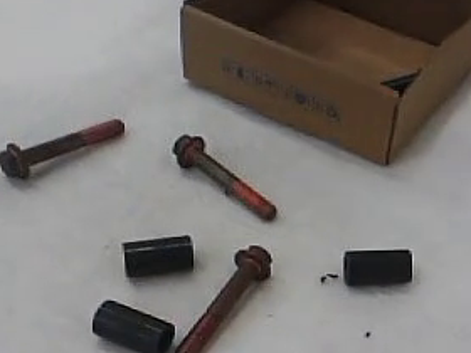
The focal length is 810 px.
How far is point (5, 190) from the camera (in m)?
0.46
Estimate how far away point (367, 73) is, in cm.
56.2
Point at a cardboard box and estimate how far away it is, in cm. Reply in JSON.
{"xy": [300, 24], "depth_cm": 59.5}
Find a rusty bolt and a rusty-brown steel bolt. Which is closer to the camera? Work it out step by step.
Rusty bolt: at (189, 148), depth ≈ 47.4 cm
Rusty-brown steel bolt: at (256, 263), depth ≈ 42.1 cm
Comparison: 42.1 < 47.4
Answer: rusty-brown steel bolt
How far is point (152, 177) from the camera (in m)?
0.47
